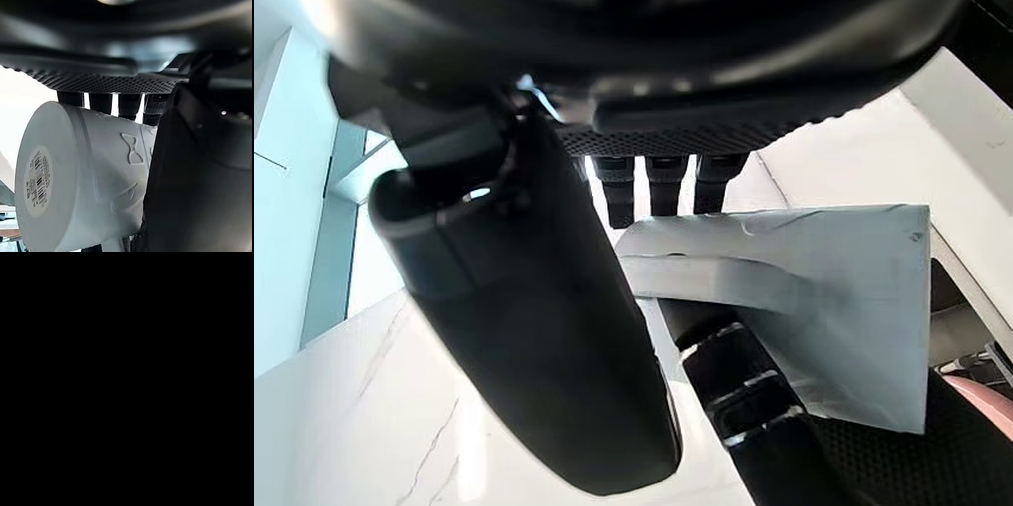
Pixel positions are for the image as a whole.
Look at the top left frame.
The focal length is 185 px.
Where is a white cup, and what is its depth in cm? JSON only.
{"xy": [77, 175], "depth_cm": 7.0}
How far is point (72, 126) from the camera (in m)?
0.08
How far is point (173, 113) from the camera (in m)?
0.05
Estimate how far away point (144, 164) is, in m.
0.09
